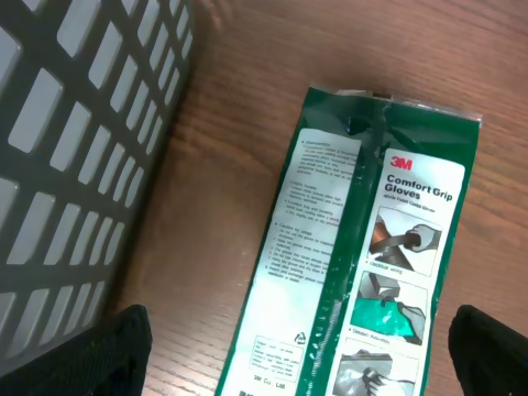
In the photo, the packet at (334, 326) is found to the right of the gripper.
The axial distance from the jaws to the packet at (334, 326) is 0.112 m.
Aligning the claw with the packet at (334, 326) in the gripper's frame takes 0.026 m right and 0.115 m down.
